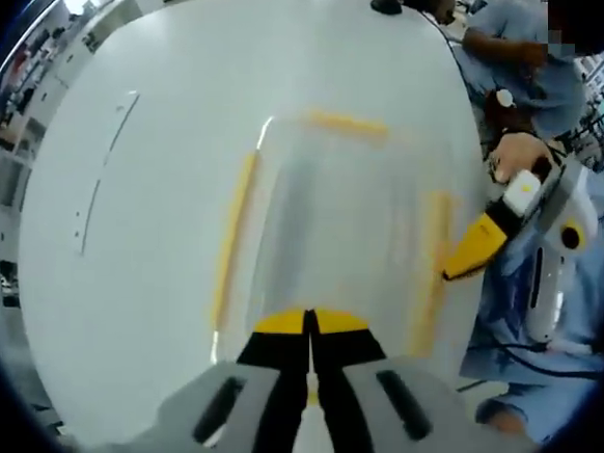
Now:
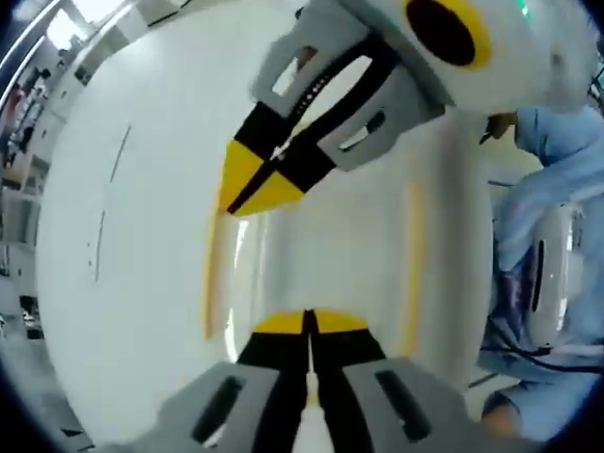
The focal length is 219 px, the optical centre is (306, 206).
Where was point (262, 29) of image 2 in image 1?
[287, 19]
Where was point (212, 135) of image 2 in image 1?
[227, 115]
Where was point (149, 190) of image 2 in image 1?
[153, 162]
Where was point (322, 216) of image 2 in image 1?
[333, 210]
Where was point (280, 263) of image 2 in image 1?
[286, 252]
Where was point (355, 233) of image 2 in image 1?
[363, 230]
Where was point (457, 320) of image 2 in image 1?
[448, 325]
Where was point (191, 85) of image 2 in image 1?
[209, 63]
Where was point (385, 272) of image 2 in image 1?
[388, 271]
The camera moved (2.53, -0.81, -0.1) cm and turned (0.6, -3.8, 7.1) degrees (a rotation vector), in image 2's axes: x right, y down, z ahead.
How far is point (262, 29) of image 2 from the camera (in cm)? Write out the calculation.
Match in image 1: (287, 19)
Lens distortion: too large to triangulate
Depth ≈ 31.0 cm
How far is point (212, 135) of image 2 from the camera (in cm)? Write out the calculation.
Match in image 1: (227, 115)
Lens distortion: too large to triangulate
Depth ≈ 25.1 cm
